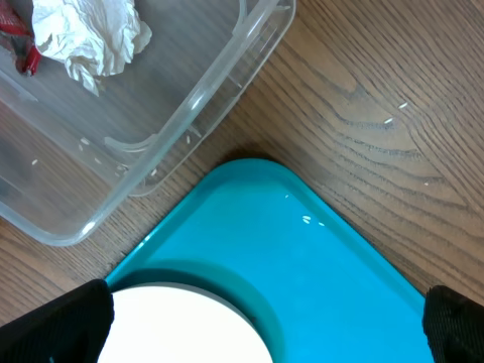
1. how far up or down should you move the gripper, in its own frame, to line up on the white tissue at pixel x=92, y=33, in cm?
The gripper should go 6.7 centimetres up.
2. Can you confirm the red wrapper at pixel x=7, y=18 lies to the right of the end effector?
no
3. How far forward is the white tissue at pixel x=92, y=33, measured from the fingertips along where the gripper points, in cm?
Approx. 13.4 centimetres.
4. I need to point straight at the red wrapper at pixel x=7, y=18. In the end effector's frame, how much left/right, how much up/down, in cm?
It's 17.6 centimetres left and 7.5 centimetres up in the gripper's frame.
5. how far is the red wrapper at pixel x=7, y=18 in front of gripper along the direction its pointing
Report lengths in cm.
17.3 centimetres forward.
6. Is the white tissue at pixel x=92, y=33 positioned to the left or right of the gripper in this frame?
Confirmed: left.
